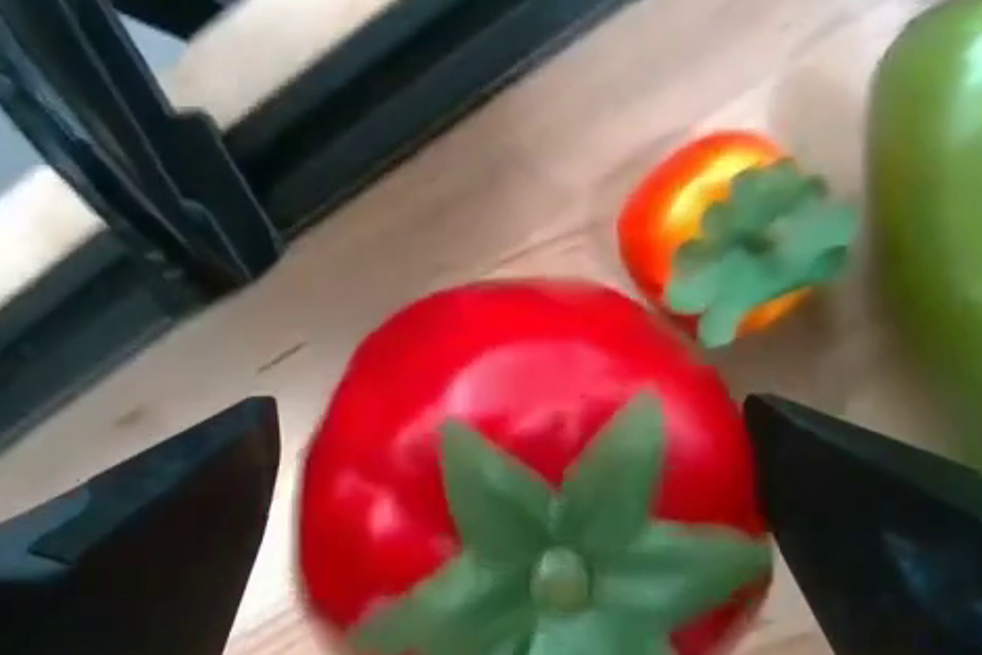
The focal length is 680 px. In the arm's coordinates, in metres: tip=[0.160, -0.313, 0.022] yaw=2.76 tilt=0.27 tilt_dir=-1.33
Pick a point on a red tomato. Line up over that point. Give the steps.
Red tomato: at (532, 476)
Spot straight below the gripper: (521, 425)
Gap right in the image ≈ 0.003 m
Gap up in the image ≈ 0.001 m
Image right, in the arm's axes = (cos(yaw), sin(yaw)) = (cos(2.76), sin(2.76)) = (-0.928, 0.372)
Image up, in the arm's axes = (-sin(yaw), cos(yaw)) = (-0.372, -0.928)
Move = gap right × image right + gap up × image up = 0.003 × (-0.928, 0.372) + 0.001 × (-0.372, -0.928) = (-0.003, 0.000) m
Goal = tip + move = (0.160, -0.313) + (-0.003, 0.000) = (0.157, -0.313) m
Distance to move = √((-0.003)² + 0.000²) = 0.003 m
Lined up before moving (within 0.02 m)? 0.003 < 0.02, so yes
